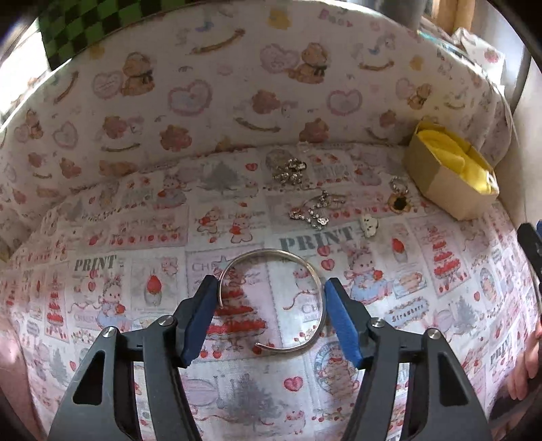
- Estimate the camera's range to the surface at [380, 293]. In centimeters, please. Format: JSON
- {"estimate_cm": 11.7}
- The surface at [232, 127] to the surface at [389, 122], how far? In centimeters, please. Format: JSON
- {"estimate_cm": 16.2}
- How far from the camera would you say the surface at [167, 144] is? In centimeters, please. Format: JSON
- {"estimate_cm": 16.1}
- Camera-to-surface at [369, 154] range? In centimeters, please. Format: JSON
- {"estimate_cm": 18.7}
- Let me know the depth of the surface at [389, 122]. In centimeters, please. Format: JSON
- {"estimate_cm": 17.5}
